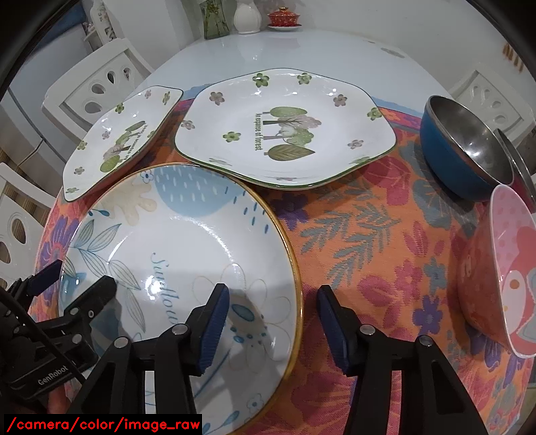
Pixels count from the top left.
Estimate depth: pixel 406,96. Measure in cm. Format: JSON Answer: {"answer_cm": 24.8}
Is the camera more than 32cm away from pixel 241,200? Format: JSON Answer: {"answer": false}
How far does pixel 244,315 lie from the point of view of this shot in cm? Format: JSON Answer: {"answer_cm": 11.2}
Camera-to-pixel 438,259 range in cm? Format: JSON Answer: {"answer_cm": 12.2}
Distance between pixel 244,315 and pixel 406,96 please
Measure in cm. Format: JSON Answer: {"answer_cm": 39.1}
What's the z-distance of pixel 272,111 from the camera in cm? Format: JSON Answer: {"answer_cm": 20.3}
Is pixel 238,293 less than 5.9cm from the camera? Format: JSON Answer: {"answer": false}
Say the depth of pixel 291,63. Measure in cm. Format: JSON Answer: {"answer_cm": 29.6}
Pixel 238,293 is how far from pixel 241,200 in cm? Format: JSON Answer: {"answer_cm": 5.8}
